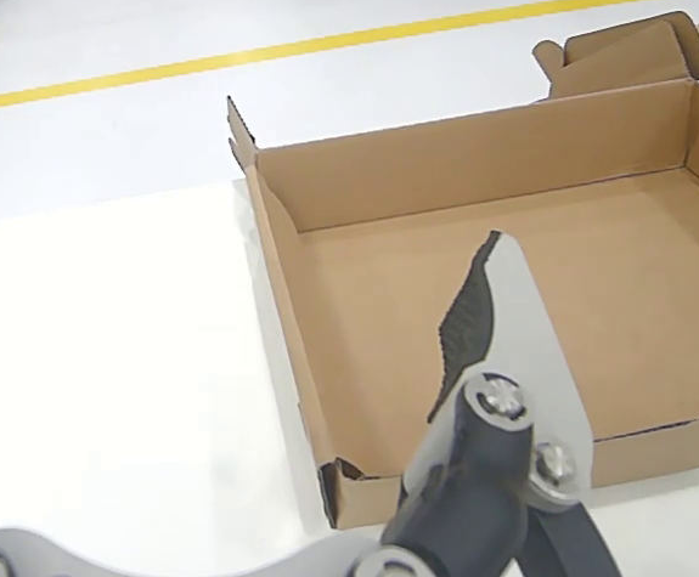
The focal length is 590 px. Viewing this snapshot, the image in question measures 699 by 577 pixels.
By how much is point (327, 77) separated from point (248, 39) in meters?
0.436

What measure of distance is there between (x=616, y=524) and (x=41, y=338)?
333 millimetres

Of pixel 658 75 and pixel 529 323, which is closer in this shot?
pixel 529 323

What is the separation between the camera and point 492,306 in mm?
109

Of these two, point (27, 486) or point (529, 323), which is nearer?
point (529, 323)

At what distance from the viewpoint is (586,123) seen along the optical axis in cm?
45.0

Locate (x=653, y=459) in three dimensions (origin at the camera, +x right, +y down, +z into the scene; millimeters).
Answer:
(128, 72, 301)

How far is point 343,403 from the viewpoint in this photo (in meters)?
0.340

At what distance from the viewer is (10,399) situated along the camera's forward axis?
337 mm

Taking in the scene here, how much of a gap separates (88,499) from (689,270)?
0.382 m

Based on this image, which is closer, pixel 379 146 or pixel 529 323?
pixel 529 323

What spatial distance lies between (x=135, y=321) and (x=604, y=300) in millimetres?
291

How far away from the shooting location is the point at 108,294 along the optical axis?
0.396 m

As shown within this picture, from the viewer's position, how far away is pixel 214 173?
5.326 feet

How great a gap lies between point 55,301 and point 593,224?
378mm

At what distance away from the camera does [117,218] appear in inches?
17.58

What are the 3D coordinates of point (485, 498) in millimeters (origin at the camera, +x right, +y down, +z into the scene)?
(16, 25, 81)

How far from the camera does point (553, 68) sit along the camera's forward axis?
2.090 feet

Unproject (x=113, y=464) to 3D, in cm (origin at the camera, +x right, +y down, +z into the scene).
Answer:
(-12.9, 10.1, 31.8)

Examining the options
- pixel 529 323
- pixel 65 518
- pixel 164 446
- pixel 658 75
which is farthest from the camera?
pixel 658 75

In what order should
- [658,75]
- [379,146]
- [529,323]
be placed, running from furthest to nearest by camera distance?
[658,75]
[379,146]
[529,323]

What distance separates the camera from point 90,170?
1621mm

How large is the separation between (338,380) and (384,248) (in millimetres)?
116
